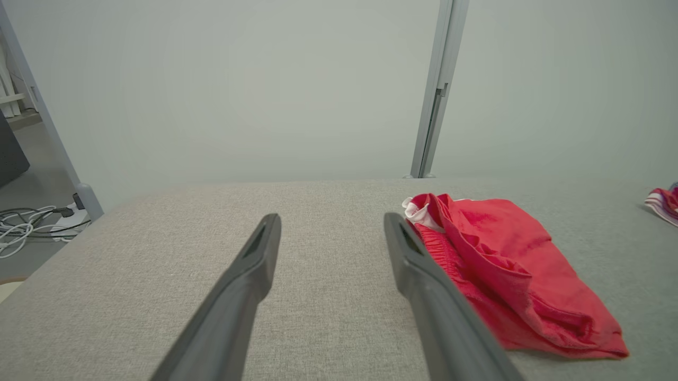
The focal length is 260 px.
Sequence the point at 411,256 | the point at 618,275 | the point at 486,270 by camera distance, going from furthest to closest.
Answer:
the point at 618,275 > the point at 486,270 > the point at 411,256

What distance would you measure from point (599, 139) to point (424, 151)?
0.591 m

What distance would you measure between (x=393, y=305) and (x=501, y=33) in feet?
2.459

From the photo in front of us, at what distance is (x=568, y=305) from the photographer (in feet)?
0.613

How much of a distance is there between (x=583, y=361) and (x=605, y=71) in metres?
0.906

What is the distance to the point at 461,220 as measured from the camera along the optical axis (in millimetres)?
247

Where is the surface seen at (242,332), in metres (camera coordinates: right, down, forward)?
(-0.025, 0.033, 0.065)

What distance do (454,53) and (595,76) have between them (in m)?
0.441

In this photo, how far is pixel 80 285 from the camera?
257 mm

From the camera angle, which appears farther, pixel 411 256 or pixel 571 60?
pixel 571 60

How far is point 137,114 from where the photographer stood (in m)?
0.638

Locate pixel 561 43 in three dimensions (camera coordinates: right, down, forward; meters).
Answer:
(0.584, -0.420, 0.656)

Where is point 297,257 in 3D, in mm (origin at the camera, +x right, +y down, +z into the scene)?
(-47, 62, 287)

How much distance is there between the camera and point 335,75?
2.126 ft

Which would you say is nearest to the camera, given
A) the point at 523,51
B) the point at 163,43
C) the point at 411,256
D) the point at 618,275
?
the point at 411,256

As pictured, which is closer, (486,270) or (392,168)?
(486,270)

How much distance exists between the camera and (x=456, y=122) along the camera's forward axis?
74.3 centimetres

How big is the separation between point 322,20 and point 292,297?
0.613 meters

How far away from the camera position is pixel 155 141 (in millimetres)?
676

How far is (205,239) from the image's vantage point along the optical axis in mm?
316

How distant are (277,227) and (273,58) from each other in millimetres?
640

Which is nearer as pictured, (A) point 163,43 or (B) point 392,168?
(A) point 163,43

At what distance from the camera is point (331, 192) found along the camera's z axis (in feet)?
1.390
